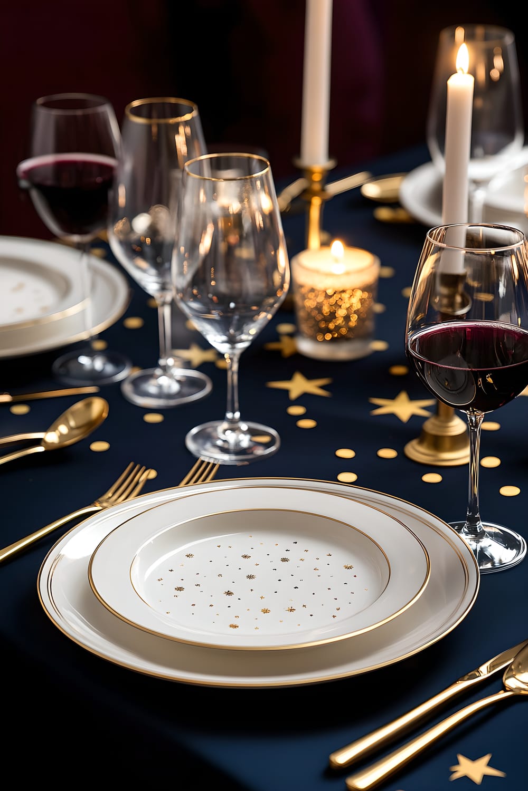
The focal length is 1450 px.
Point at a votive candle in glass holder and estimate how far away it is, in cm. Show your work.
Pixel: (334, 301)
Edge pixels: (334, 358), (336, 240)
Size in pixels = √((336 − 334)² + (358 − 240)²) = 118 px
True size ≈ 9.9 cm
Distance = focal length × true size ÷ size in pixels = 1450 × 9.9 ÷ 118 = 121.7 cm
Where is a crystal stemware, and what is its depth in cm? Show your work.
Pixel: (229, 283)
Edge pixels: (227, 155), (232, 463)
Size in pixels = √((232 − 227)² + (463 − 155)²) = 308 px
True size ≈ 22.0 cm
Distance = focal length × true size ÷ size in pixels = 1450 × 22.0 ÷ 308 = 103.6 cm
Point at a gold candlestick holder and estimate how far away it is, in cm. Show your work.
Pixel: (445, 422)
Edge pixels: (439, 465), (454, 275)
Size in pixels = √((454 − 439)² + (465 − 275)²) = 191 px
True size ≈ 13.9 cm
Distance = focal length × true size ÷ size in pixels = 1450 × 13.9 ÷ 191 = 105.5 cm
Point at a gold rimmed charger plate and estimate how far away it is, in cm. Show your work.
Pixel: (259, 664)
Edge pixels: (44, 607), (474, 601)
Size in pixels = √((474 − 44)² + (607 − 601)²) = 430 px
True size ≈ 25.0 cm
Distance = focal length × true size ÷ size in pixels = 1450 × 25.0 ÷ 430 = 84.3 cm
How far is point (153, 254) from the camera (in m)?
1.125
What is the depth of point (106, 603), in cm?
84.0
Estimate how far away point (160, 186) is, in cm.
111.8
